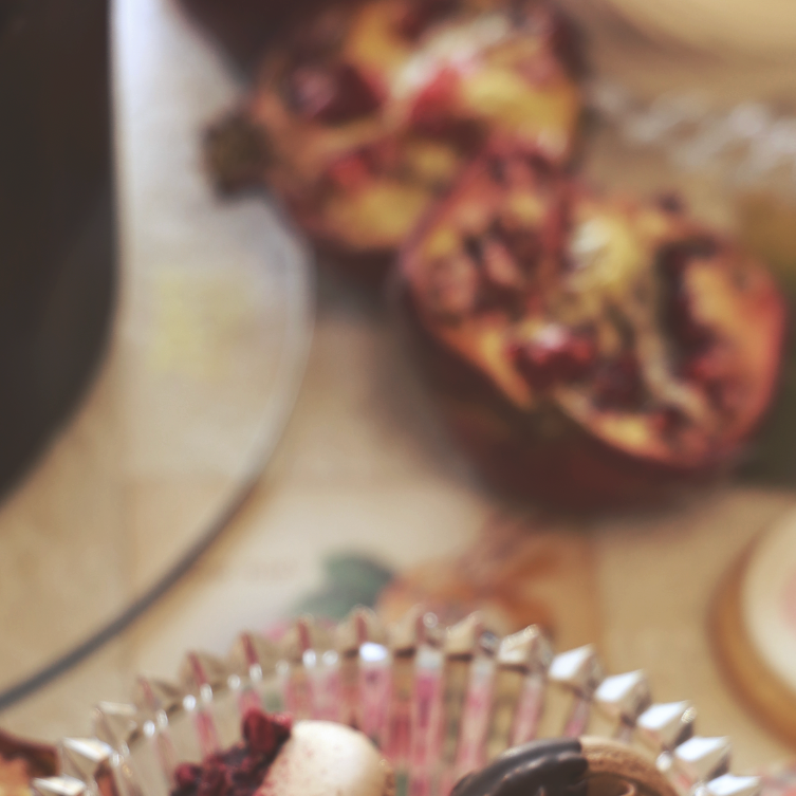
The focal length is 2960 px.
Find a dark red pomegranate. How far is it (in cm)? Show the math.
Pixel: (589, 335)
Endpoints: (420, 225), (750, 437)
Apparent span = sqrt((750 - 420)^2 + (437 - 225)^2) = 392 px
Real span: about 7.2 cm
Depth = focal length * real span / apparent span = 2960 * 7.2 / 392 = 54.4 cm
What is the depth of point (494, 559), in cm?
54.7
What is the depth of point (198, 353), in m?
0.58
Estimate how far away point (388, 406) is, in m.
0.58
